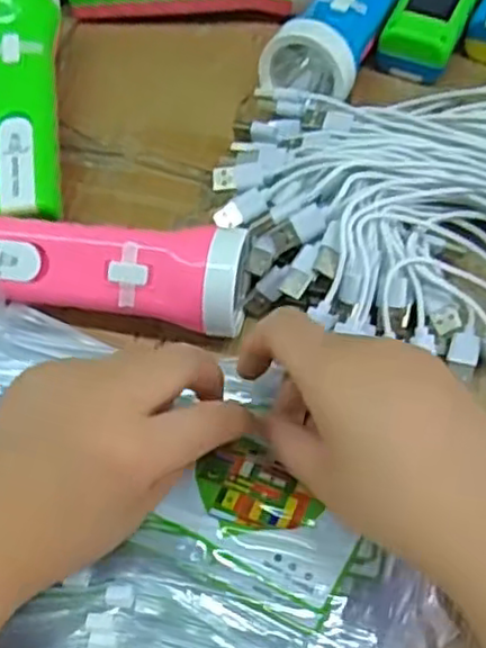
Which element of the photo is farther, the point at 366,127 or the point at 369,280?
the point at 366,127

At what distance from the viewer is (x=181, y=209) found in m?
0.443

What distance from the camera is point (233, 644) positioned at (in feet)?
0.962

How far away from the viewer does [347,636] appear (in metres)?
0.297

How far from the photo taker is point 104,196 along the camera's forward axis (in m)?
0.454

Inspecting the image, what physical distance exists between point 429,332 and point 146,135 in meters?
0.214

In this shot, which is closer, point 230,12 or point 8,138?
point 8,138

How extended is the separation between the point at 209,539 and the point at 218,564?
11 millimetres

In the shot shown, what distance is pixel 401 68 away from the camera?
48.5 cm

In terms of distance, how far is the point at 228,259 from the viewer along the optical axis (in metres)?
0.358

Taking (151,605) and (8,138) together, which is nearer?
(151,605)

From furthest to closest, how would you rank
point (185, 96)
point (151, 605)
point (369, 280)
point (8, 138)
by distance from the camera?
point (185, 96) → point (8, 138) → point (369, 280) → point (151, 605)

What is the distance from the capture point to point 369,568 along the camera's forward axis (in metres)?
0.313

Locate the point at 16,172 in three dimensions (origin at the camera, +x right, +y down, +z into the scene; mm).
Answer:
(-123, -81, 414)

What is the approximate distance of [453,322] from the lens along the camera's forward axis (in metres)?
0.379

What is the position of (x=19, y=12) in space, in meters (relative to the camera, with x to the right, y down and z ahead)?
(-0.132, -0.180, 0.461)

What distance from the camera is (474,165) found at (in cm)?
40.3

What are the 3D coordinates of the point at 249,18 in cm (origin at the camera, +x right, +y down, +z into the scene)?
(0.3, -19.8, 52.7)

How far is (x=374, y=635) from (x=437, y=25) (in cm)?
34.9

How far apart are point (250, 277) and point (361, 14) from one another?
0.181m

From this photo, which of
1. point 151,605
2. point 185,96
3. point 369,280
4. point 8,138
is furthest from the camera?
point 185,96

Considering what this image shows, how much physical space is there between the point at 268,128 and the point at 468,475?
250 mm

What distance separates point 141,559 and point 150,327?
0.139 meters
